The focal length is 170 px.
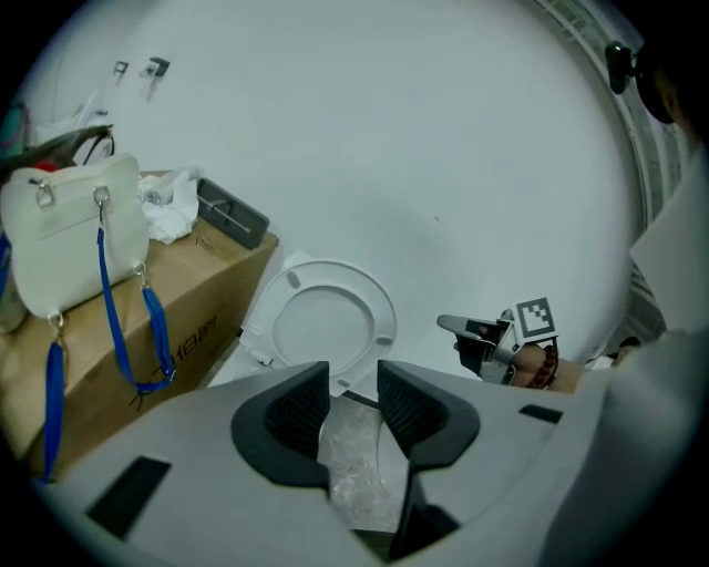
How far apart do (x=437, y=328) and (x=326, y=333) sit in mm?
518

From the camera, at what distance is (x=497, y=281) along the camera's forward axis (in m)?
0.57

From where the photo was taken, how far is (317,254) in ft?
1.98

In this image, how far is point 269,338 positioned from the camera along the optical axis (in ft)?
1.47

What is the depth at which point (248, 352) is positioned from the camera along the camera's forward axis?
0.45m

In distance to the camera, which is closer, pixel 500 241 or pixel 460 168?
pixel 460 168

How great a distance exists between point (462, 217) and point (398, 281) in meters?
0.32

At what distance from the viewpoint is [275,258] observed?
2.044ft

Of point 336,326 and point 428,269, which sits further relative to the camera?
point 428,269

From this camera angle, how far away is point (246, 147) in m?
0.45

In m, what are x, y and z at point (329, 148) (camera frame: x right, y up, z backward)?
(-0.079, 0.420, -0.448)

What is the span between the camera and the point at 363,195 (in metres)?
0.51

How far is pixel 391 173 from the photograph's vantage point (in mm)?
467

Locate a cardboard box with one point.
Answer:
(194, 299)

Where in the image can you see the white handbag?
(72, 238)

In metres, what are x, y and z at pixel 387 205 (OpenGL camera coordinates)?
(0.106, 0.246, -0.511)

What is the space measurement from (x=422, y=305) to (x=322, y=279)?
17.74 inches

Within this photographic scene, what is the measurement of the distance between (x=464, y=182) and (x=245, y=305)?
0.97 m
